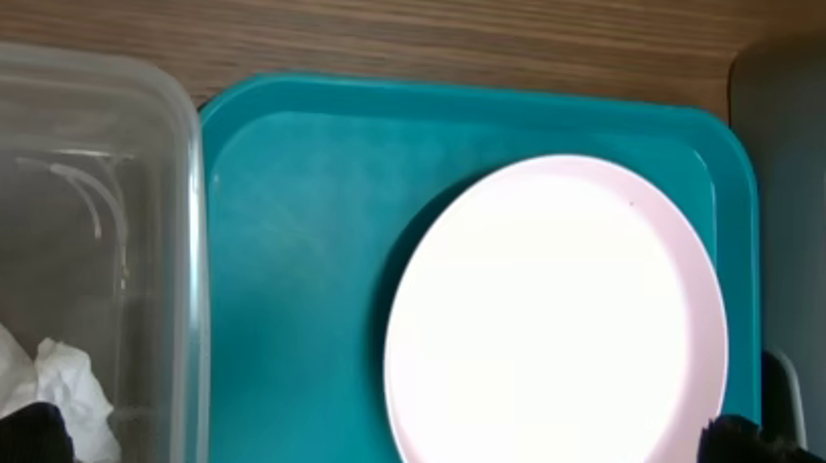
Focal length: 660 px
> I need to know whether the teal tray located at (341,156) is less than 10 inches from the hand's fingertips.
yes
> Estimate the distance between the camera and the pale pink plate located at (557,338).
12.8 inches
> how far sideways is the pale pink plate from the tool tip
right 3.4 inches
